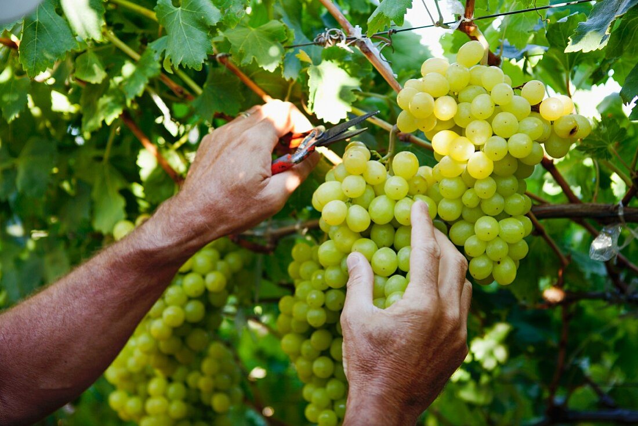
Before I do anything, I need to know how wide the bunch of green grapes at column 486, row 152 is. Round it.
0.14 m
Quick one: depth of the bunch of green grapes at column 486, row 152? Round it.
0.81 m
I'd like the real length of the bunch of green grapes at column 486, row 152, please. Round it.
0.22 m
